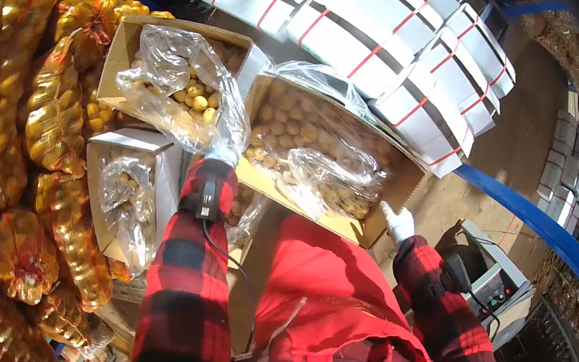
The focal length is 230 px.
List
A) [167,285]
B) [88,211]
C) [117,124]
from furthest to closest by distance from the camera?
[117,124], [88,211], [167,285]

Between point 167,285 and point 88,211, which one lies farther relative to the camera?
point 88,211

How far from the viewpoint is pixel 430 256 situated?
33.9 centimetres

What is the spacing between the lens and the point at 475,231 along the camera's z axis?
1.037 metres

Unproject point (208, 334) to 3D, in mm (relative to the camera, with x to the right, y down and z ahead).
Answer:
(-82, 154, 185)

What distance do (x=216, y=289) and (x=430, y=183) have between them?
1.344m

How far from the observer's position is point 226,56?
1.651ft

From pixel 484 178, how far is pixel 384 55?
1.888ft

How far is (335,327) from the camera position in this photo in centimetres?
21.9

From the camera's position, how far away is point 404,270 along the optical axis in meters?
0.357

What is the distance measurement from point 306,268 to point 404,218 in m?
0.262

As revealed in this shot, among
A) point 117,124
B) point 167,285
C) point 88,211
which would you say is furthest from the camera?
point 117,124

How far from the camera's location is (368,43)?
2.094 feet

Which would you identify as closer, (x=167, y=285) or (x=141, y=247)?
(x=167, y=285)

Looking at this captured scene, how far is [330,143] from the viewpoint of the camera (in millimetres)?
567

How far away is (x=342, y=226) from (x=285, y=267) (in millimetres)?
178

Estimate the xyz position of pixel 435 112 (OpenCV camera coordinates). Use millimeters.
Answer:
(519, -260, 682)

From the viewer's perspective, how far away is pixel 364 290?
48.2cm

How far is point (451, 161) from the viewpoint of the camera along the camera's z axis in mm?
756

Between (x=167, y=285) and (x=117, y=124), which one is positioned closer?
(x=167, y=285)

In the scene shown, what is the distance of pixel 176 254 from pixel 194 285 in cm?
6.0

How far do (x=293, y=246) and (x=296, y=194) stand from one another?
0.178 meters

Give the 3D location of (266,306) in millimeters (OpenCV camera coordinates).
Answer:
(-49, 267, 442)
